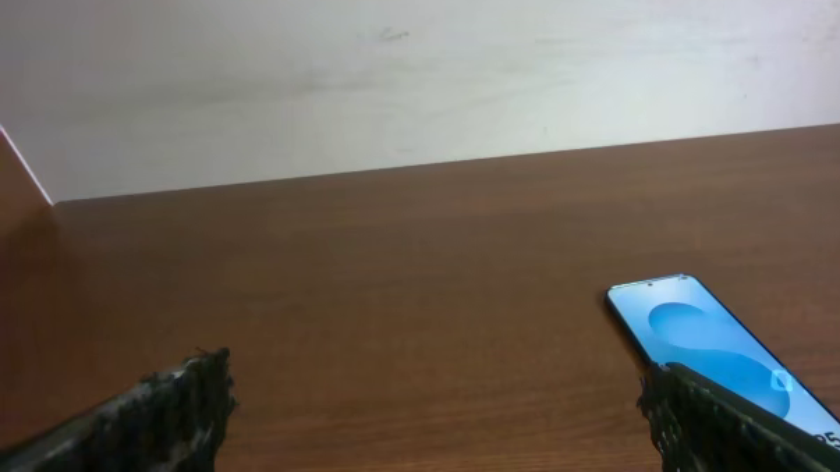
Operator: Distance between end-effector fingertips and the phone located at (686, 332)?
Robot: 27.7 cm
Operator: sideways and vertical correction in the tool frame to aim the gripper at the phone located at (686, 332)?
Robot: right: 16.6 cm, then down: 13.4 cm
